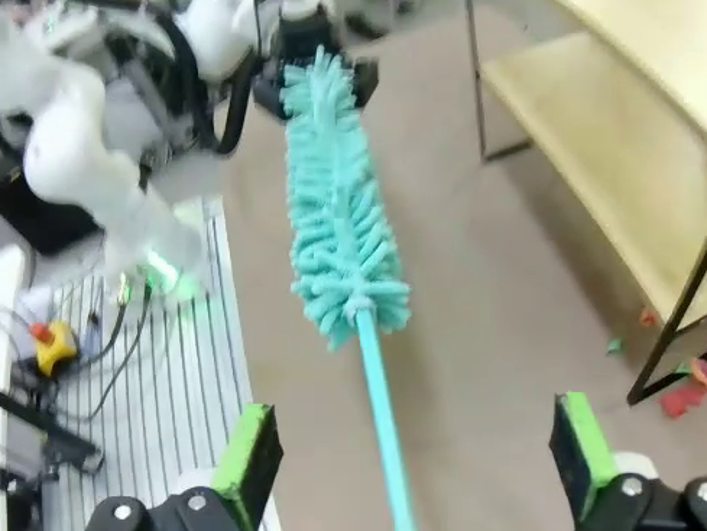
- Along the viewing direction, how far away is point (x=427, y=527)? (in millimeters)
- Somewhere near 477 mm.
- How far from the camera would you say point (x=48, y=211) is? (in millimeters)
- 2112 mm, roughly.
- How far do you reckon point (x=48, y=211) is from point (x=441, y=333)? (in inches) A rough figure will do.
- It comes to 85 in.
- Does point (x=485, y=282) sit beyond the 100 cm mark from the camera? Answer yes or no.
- no
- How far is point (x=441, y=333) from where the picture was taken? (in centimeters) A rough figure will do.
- It's 60 cm away.
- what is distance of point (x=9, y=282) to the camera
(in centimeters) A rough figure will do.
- It's roughly 92 cm from the lens.
